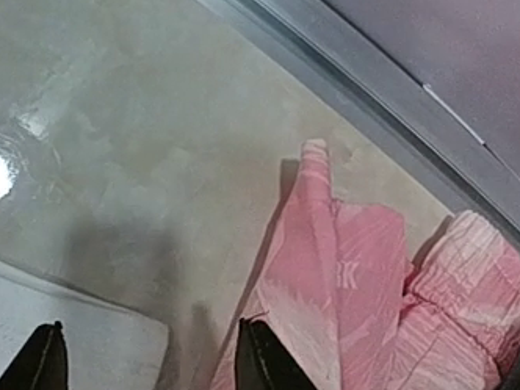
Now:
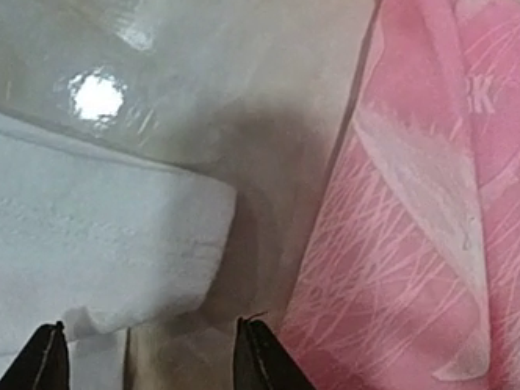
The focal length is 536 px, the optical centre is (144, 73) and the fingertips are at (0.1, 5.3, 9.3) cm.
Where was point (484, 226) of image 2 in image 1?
[341, 364]
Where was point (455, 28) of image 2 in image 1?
[334, 233]
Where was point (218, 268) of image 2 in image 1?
[156, 382]
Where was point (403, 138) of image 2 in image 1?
[291, 305]
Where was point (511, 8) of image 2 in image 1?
[379, 213]
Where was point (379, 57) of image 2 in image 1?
[279, 248]
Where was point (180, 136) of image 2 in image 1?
[131, 287]
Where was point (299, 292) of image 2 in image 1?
out of view
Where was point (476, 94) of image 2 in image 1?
[345, 274]
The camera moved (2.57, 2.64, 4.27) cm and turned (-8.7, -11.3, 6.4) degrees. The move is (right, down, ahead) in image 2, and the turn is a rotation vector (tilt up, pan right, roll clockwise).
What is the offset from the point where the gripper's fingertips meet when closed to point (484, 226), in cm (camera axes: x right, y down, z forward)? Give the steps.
Same point in image 1: (341, 364)
Lens distortion: too large to triangulate
Estimated depth ≈ 8.5 cm
Right of the camera ≈ 6.5 cm
Down from the camera ≈ 2.9 cm
Offset = (right, down, depth) - fingertips = (6.5, 2.9, 8.5) - (0.1, 5.3, 9.3) = (6.4, -2.4, -0.8) cm
Between the fingers? no
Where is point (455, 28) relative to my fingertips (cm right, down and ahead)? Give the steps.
Same point in image 1: (334, 233)
Lens distortion: too large to triangulate
Estimated depth ≈ 8.7 cm
Right of the camera ≈ 5.7 cm
Down from the camera ≈ -0.8 cm
Offset = (right, down, depth) - fingertips = (5.7, -0.8, 8.7) - (0.1, 5.3, 9.3) = (5.6, -6.1, -0.6) cm
Between the fingers? no
